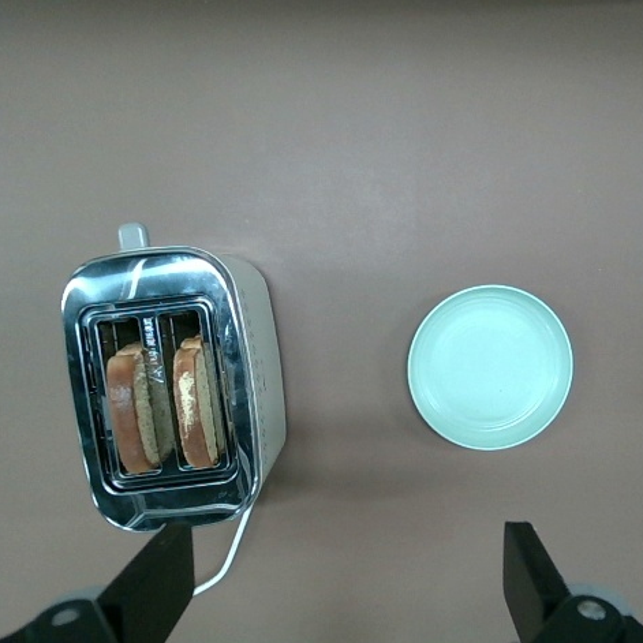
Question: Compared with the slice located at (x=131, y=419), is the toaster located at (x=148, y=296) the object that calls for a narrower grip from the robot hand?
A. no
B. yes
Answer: A

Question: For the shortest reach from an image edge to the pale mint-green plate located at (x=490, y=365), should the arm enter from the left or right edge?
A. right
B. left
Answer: A

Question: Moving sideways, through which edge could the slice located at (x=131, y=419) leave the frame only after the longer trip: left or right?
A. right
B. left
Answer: A

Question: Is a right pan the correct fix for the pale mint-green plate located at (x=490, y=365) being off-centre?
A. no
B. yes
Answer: B

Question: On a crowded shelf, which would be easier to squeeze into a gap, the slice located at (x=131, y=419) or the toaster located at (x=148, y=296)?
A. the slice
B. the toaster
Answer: A

